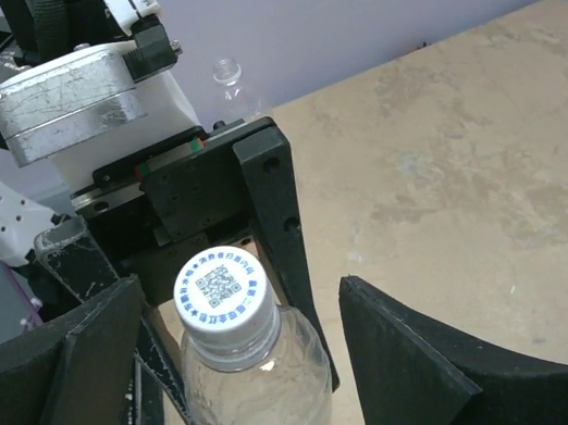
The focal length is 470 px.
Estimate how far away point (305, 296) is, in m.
0.211
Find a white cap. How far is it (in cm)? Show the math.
Location: (221, 294)
Opposite edges: (205, 251), (251, 365)
Size in the image = sqrt((251 - 205)^2 + (365 - 251)^2) = 123 px
Actual size: about 4.0 cm
Depth = focal length * actual size / size in the image = 470 * 4.0 / 123 = 15.3 cm
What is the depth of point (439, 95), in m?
0.676
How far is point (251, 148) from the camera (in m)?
0.191
